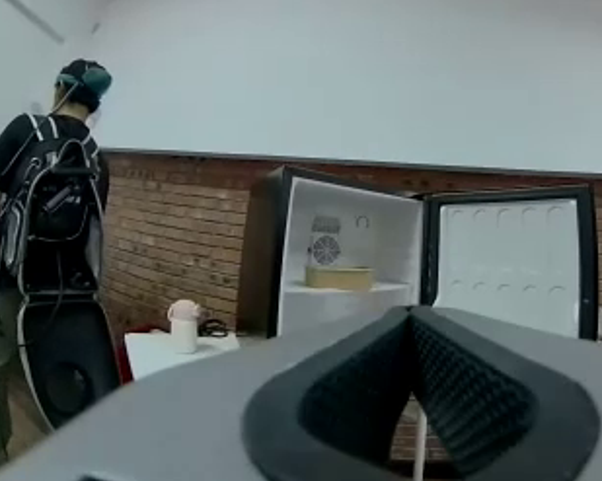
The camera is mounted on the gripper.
The container at pixel 339,279 vs the surface at 201,158, which is nearer the lens?
container at pixel 339,279
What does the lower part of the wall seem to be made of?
It seems to be made of brick.
Which has the lower depth value, the surface at 548,57 or the surface at 197,226?
surface at 548,57
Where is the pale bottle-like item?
On the white table
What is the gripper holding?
Nothing visible
